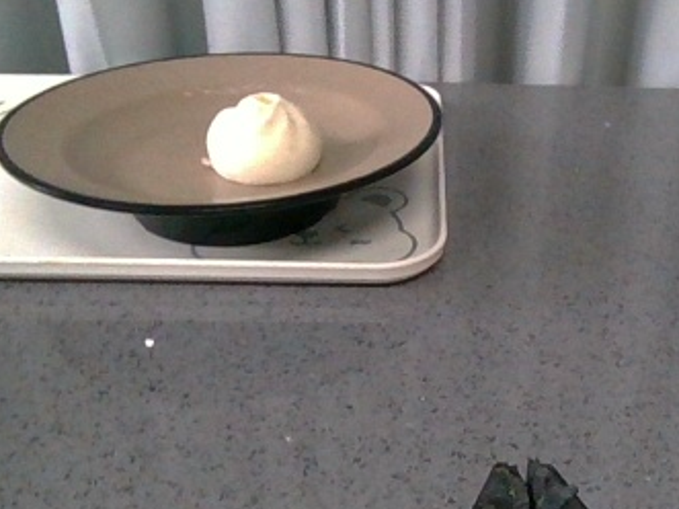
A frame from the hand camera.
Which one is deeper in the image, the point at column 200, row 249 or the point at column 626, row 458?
The point at column 200, row 249.
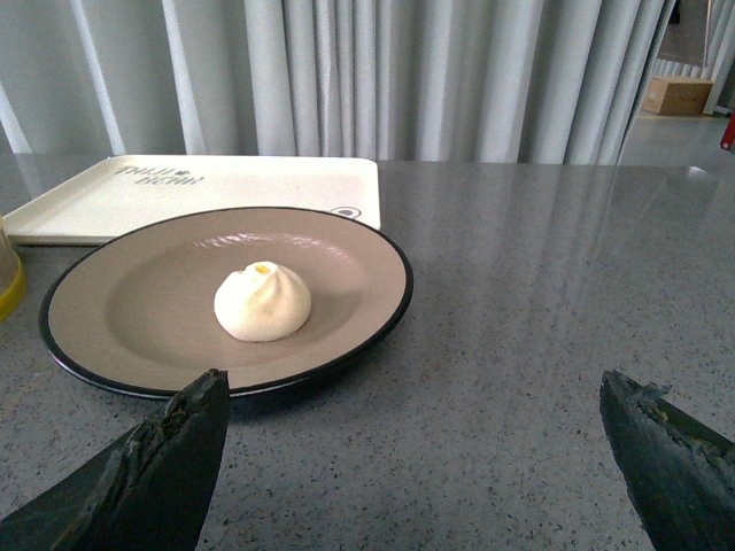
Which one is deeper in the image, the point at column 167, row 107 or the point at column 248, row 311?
The point at column 167, row 107.
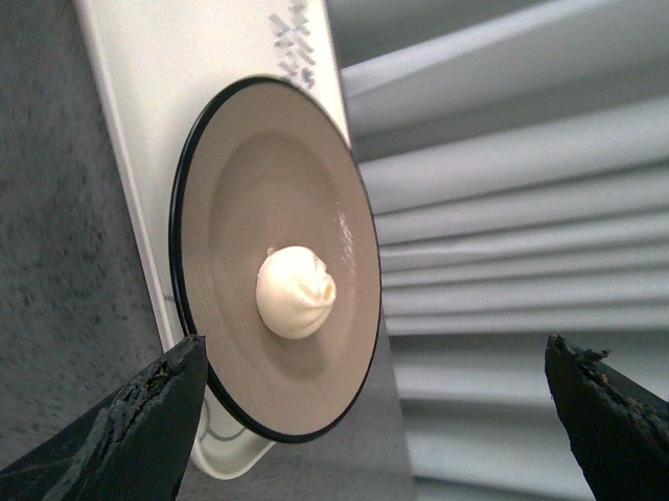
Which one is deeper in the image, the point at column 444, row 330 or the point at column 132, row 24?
The point at column 444, row 330.
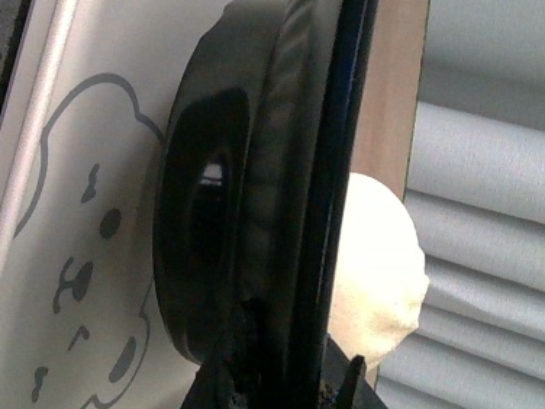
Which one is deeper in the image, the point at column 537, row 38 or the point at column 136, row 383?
The point at column 537, row 38.
